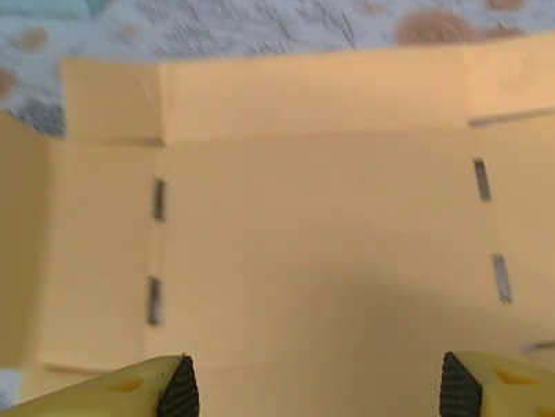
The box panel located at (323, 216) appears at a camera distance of 0.249 meters.
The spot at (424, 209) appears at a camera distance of 0.245 meters.
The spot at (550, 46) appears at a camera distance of 0.231 meters.
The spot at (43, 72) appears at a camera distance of 0.312 meters.
